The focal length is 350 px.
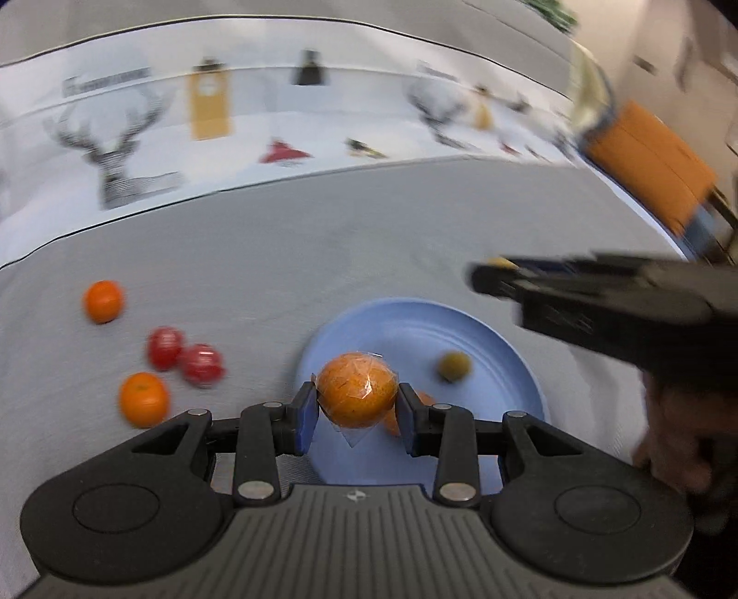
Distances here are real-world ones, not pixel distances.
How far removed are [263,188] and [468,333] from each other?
310 mm

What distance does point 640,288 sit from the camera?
10.2cm

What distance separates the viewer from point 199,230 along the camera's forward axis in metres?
0.340

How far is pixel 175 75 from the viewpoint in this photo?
0.357 m

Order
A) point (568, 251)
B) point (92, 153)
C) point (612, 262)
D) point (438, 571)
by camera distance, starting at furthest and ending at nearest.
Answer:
point (568, 251) → point (92, 153) → point (612, 262) → point (438, 571)

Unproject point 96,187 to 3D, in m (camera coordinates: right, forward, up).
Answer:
(-0.356, 0.343, 0.162)

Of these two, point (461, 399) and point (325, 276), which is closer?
point (461, 399)

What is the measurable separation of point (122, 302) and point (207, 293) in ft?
0.267

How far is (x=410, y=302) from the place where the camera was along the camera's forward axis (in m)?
0.298

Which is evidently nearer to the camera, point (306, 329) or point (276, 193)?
point (306, 329)

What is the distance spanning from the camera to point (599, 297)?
0.102 m

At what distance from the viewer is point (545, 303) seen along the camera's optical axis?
0.120 metres

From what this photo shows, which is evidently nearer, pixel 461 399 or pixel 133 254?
pixel 461 399

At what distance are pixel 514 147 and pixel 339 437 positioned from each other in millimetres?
901

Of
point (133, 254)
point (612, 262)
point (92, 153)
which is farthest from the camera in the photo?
point (92, 153)

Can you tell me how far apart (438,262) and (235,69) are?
41.6 cm

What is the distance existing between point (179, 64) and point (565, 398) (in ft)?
2.100

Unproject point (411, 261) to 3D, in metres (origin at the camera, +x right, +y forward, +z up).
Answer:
(0.057, 0.373, 0.050)

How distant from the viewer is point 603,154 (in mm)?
1042

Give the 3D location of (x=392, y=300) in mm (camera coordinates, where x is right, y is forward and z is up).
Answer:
(29, 293, 6)

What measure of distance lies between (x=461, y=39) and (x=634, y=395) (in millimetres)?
746

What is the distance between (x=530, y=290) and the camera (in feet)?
0.416

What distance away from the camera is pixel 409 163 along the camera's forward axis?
0.553 m
